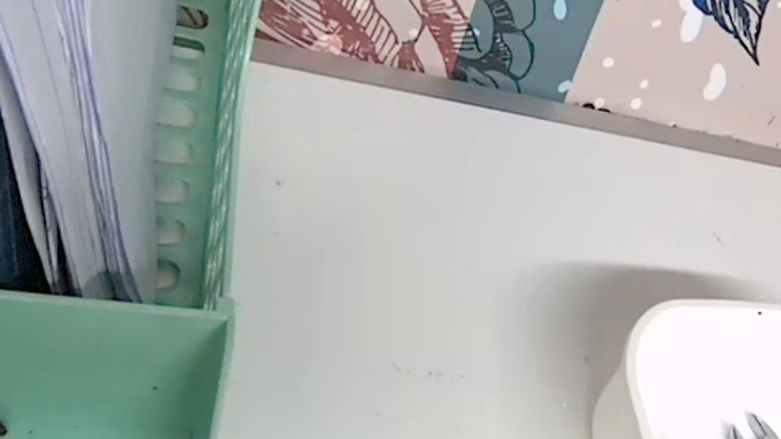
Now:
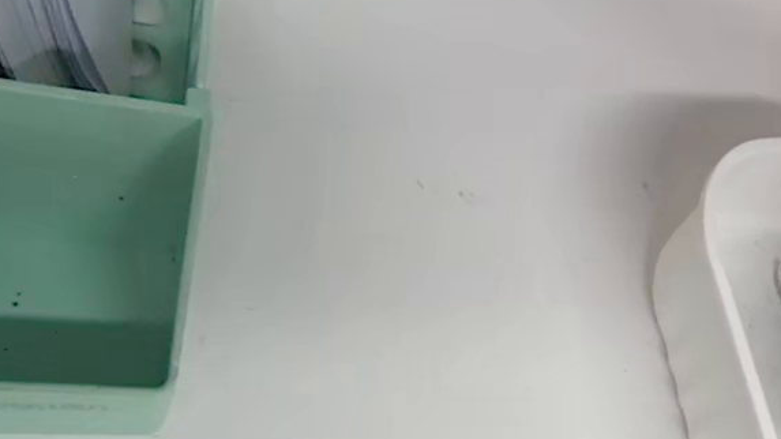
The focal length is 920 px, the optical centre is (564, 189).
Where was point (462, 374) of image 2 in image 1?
out of view
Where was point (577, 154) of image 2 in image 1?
[528, 334]
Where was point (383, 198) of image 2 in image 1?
[365, 379]
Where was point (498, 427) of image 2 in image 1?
out of view
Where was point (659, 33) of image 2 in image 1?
[595, 228]
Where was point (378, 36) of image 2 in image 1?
[358, 243]
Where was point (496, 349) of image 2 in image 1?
out of view
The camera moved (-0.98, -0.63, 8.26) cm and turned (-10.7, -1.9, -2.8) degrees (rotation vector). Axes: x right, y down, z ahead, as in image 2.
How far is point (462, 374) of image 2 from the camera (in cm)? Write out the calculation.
In image 1: out of view, so can't triangulate
Depth ≈ 35.9 cm
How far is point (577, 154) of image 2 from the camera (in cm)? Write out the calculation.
In image 1: (528, 334)
Lens distortion: small, but non-square pixels can throw off triangulation
Depth ≈ 43.2 cm
